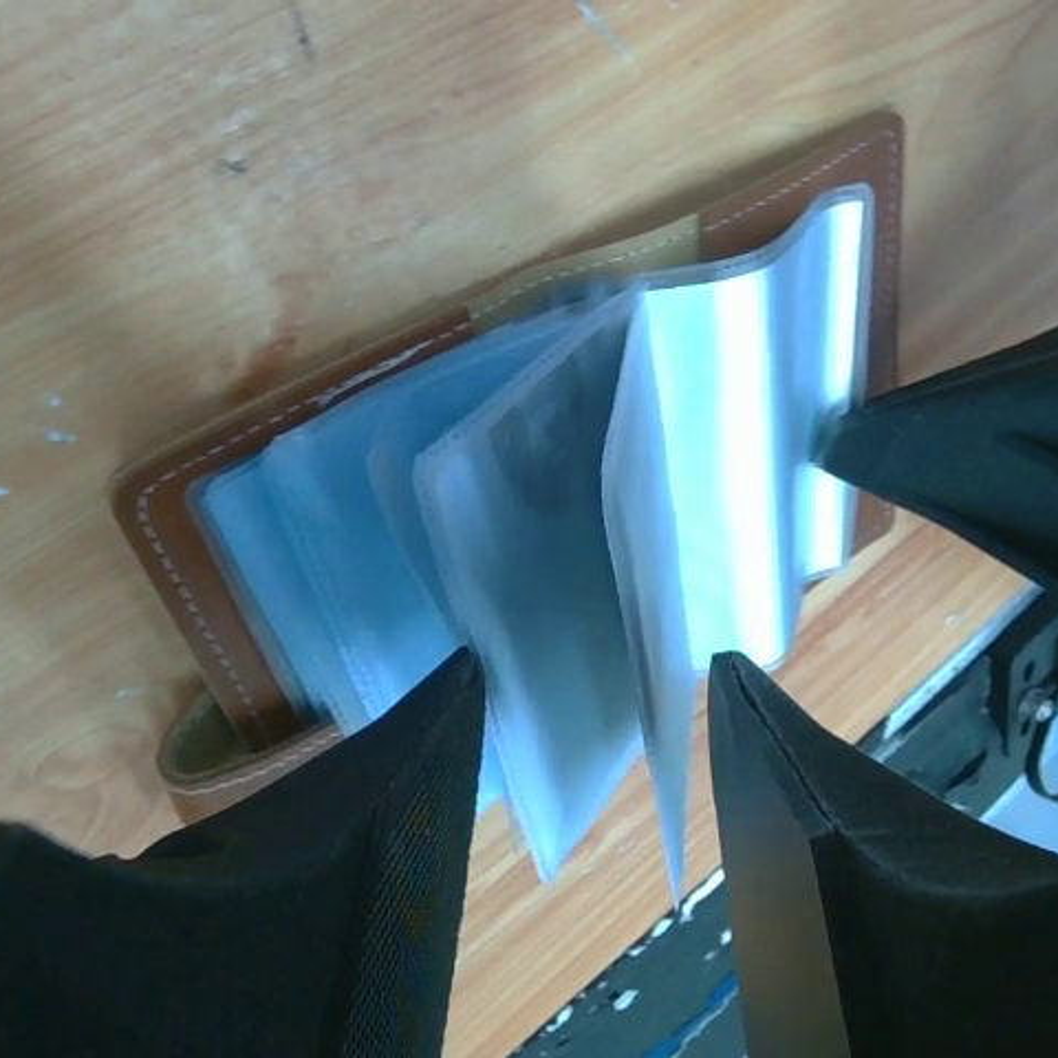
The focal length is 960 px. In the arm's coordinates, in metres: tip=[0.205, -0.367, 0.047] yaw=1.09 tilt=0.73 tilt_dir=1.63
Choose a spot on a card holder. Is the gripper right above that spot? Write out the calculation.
Card holder: pixel (250, 732)
Spot straight below the gripper: (571, 631)
Error right in the image ≈ -0.047 m
Error up in the image ≈ -0.013 m
Image right, in the arm's axes = (cos(yaw), sin(yaw)) = (cos(1.09), sin(1.09)) = (0.462, 0.887)
Image up, in the arm's axes = (-sin(yaw), cos(yaw)) = (-0.887, 0.462)
Move = error right × image right + error up × image up = -0.047 × (0.462, 0.887) + (-0.013) × (-0.887, 0.462) = (-0.010, -0.048) m
Goal = tip + move = (0.205, -0.367) + (-0.010, -0.048) = (0.195, -0.415) m
Distance to move = √((-0.010)² + (-0.048)²) = 0.049 m
Lined up (within 0.02 m)? 0.049 ≥ 0.02, so no
